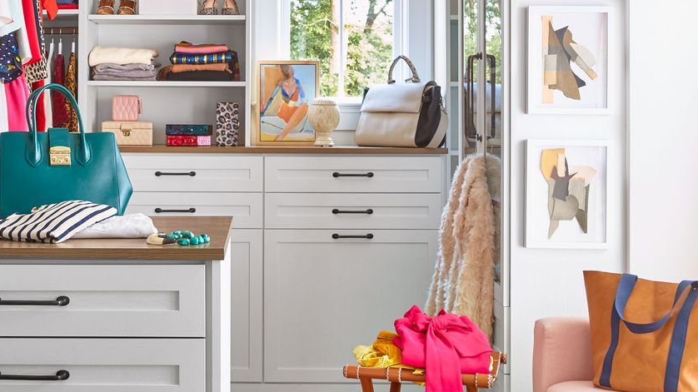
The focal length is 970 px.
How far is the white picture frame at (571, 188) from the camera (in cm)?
306.2
